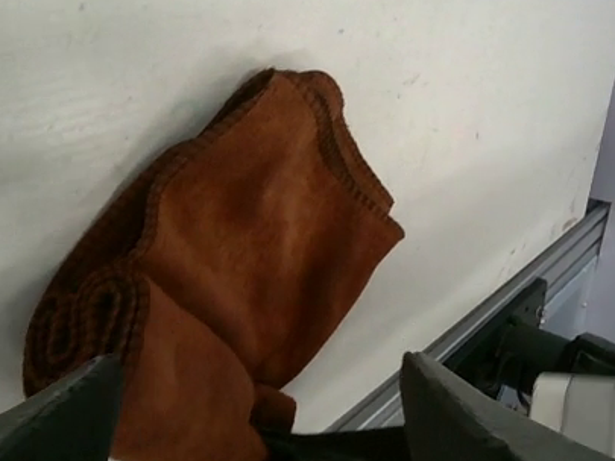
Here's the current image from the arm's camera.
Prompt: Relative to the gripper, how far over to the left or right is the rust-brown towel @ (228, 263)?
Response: 2.0 cm to the left

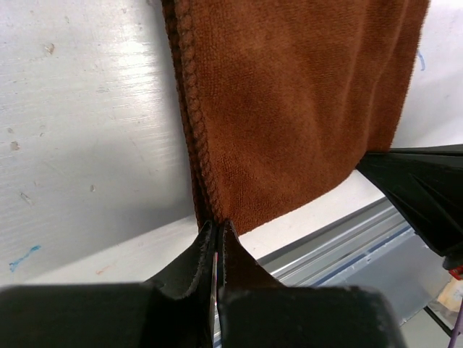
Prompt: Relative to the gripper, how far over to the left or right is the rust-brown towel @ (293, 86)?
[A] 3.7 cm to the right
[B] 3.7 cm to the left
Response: A

